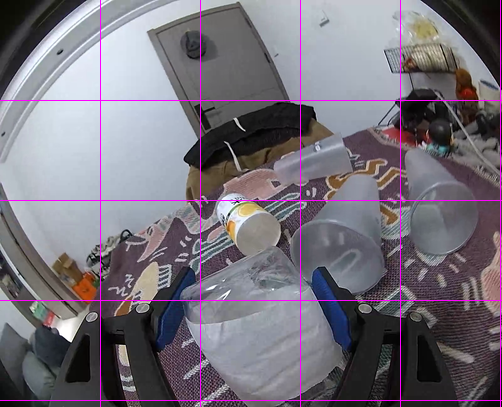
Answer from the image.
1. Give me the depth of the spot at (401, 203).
0.7 feet
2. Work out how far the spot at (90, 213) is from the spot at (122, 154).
2.4 feet
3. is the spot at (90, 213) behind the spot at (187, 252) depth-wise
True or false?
true
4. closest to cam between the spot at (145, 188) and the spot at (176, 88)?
the spot at (176, 88)
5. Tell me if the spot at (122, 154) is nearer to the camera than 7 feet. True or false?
true
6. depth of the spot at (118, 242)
4.9 feet
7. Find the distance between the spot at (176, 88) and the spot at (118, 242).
4.8 feet
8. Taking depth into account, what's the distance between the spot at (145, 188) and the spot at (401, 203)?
5.9 feet
